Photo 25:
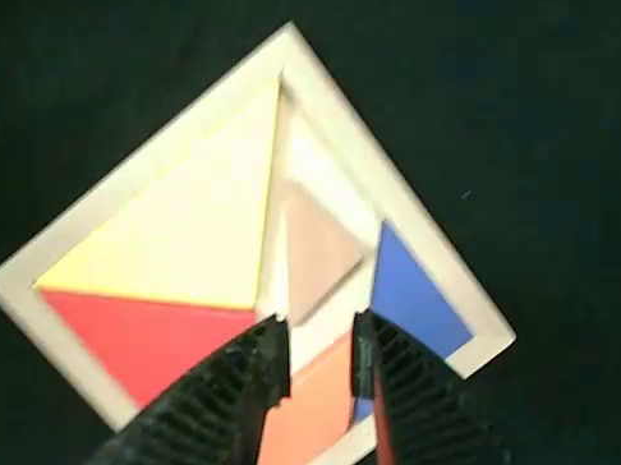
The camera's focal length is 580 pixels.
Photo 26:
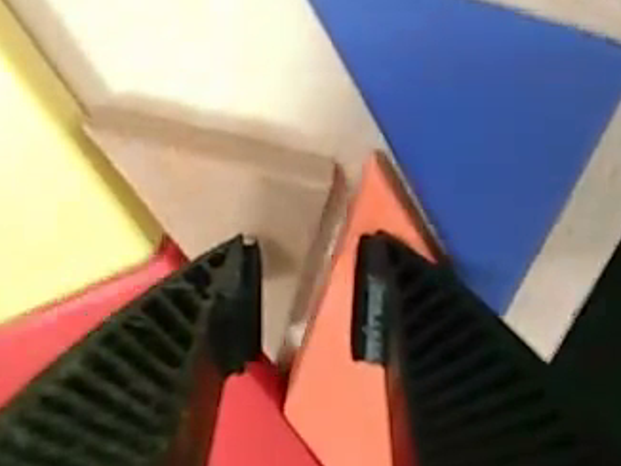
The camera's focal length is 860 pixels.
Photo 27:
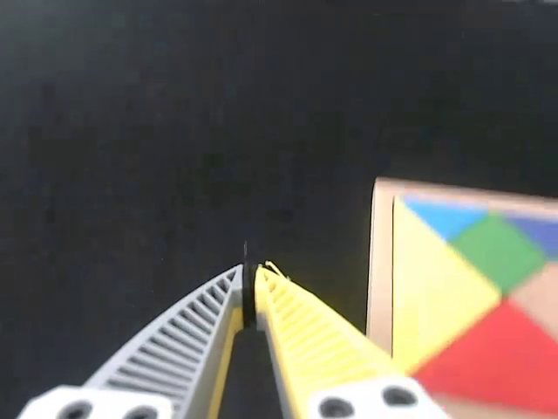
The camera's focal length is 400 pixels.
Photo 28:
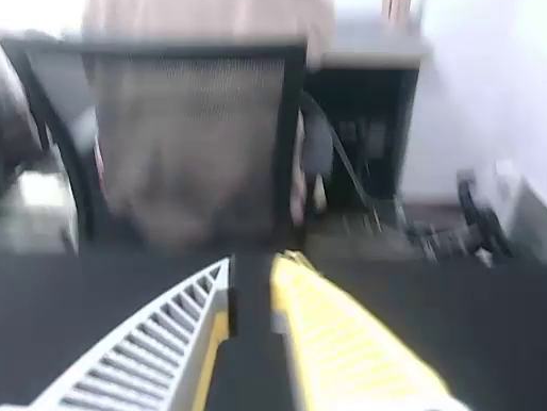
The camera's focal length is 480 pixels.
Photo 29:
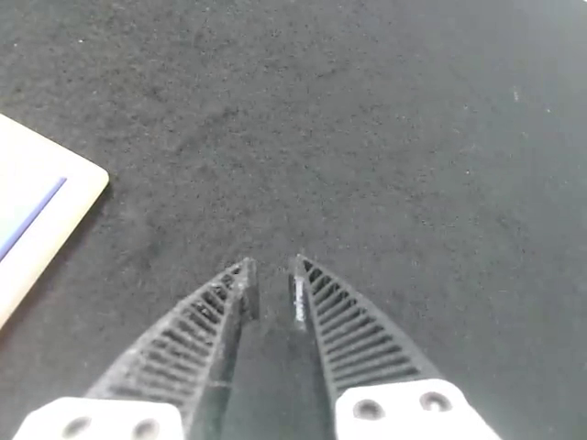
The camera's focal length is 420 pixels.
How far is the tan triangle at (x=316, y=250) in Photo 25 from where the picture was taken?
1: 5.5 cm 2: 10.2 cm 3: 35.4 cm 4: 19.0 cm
4: 19.0 cm
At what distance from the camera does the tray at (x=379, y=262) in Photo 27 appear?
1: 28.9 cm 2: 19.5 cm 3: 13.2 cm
2: 19.5 cm
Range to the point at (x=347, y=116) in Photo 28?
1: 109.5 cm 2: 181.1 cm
2: 181.1 cm
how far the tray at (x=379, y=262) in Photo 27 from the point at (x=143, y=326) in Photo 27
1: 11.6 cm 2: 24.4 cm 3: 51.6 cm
1: 11.6 cm
